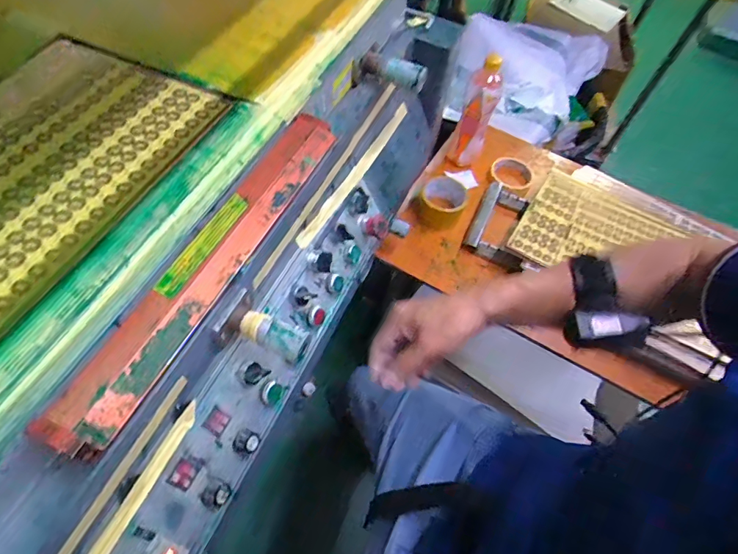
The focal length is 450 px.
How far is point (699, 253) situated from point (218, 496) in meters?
0.521

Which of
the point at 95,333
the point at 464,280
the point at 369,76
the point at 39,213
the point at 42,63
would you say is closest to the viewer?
the point at 95,333

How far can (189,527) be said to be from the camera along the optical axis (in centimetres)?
46.9

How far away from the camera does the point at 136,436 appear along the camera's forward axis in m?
0.412

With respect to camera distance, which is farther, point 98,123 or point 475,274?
point 475,274

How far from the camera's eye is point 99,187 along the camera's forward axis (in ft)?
1.417

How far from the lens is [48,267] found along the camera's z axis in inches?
14.93

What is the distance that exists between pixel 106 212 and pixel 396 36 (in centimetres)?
51.1

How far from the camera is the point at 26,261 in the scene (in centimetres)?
38.0

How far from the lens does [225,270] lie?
0.406 metres

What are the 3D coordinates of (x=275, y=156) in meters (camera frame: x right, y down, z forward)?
(-0.100, -0.129, 0.484)

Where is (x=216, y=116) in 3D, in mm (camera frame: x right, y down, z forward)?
(-167, -176, 496)

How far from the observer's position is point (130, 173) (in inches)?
17.42

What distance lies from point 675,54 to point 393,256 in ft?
4.127

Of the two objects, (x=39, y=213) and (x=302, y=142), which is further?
(x=302, y=142)

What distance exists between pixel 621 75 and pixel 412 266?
4.076 feet

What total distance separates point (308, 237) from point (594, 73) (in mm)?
1046

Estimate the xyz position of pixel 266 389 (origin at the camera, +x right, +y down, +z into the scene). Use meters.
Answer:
(-0.124, 0.135, 0.544)

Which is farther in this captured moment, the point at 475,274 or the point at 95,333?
the point at 475,274

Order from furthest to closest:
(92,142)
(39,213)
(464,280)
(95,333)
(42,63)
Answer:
(464,280)
(42,63)
(92,142)
(39,213)
(95,333)

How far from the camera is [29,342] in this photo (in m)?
0.343

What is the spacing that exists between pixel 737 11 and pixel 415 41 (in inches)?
49.62

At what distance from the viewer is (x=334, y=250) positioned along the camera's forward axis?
25.21 inches
